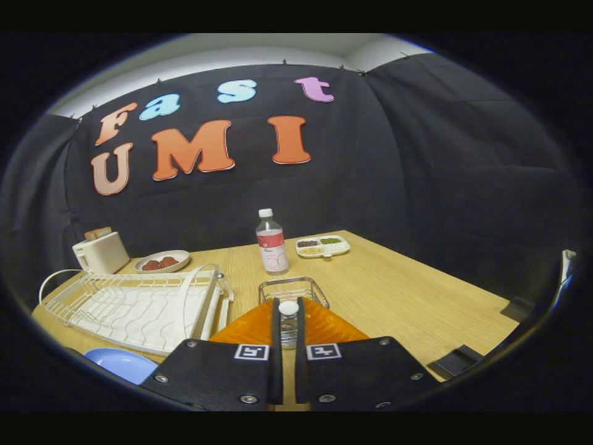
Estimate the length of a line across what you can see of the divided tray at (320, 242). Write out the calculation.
Real span ≈ 15.8 cm
Edge pixels: (295, 249), (349, 244)
Span in pixels = sqrt((349 - 295)^2 + (249 - 244)^2) = 54 px
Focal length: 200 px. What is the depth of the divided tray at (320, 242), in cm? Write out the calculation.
Distance = focal length * real span / span in pixels = 200 * 15.8 / 54 = 58.5 cm
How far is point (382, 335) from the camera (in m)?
0.201
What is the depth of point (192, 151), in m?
0.681
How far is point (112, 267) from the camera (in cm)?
50.5
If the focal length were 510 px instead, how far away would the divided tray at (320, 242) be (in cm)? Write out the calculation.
Distance = focal length * real span / span in pixels = 510 * 15.8 / 54 = 149.2 cm
